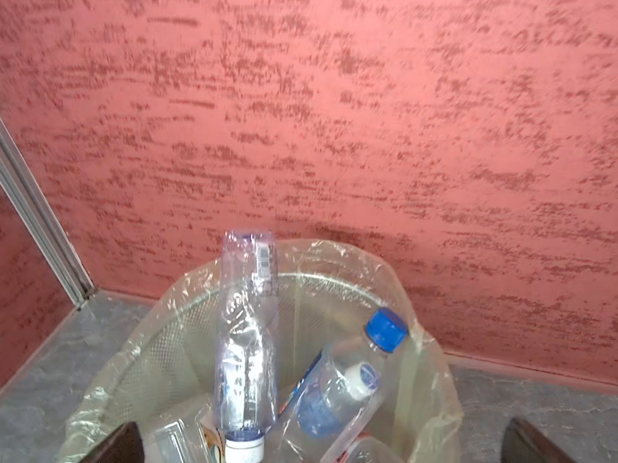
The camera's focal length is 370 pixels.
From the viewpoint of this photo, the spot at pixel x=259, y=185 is 51.8 cm away.
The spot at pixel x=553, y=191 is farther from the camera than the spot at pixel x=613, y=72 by 8.0 cm.
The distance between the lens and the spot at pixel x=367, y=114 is 41.6 cm.
